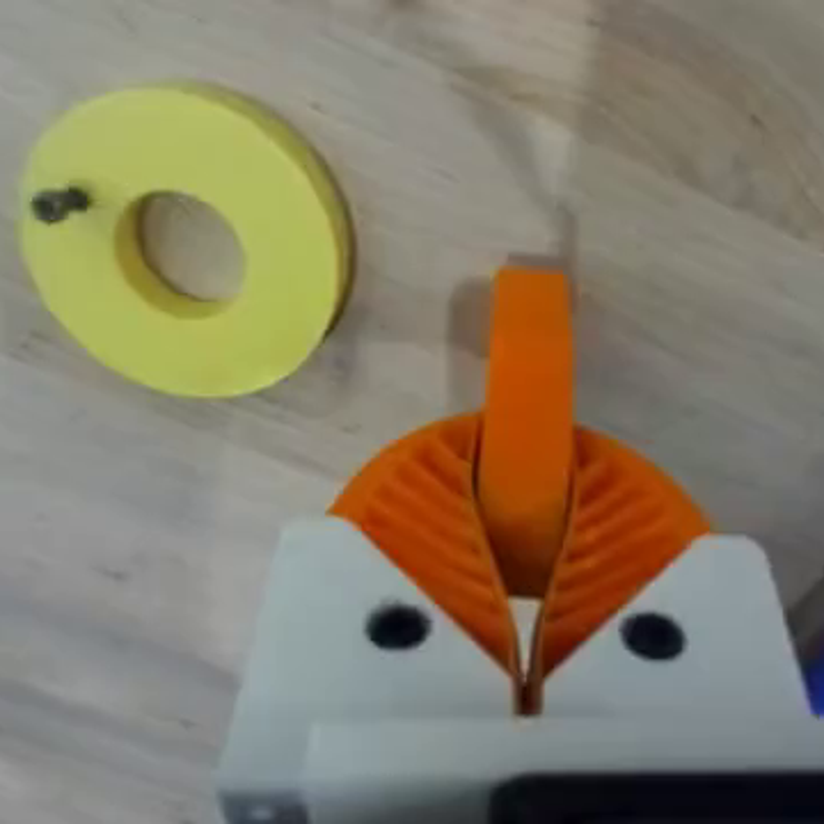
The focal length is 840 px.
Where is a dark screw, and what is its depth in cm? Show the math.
Pixel: (58, 204)
Edges: (33, 211), (91, 196)
Size in the image = sqrt((91 - 33)^2 + (211 - 196)^2) = 60 px
Physical size: about 1.5 cm
Distance from the camera = focal length * physical size / size in the image = 840 * 1.5 / 60 = 21.0 cm
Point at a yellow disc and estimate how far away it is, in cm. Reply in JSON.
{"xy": [186, 236], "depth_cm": 24.4}
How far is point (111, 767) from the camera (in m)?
0.360
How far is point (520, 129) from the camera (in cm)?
22.7
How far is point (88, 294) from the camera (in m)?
0.240
